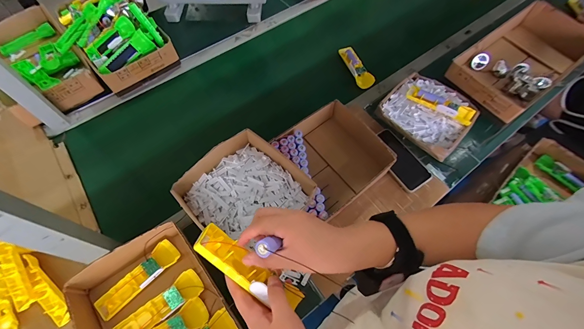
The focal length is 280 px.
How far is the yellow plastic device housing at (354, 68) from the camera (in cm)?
83.9
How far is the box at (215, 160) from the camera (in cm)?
54.0
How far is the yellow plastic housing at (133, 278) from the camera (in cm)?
55.4
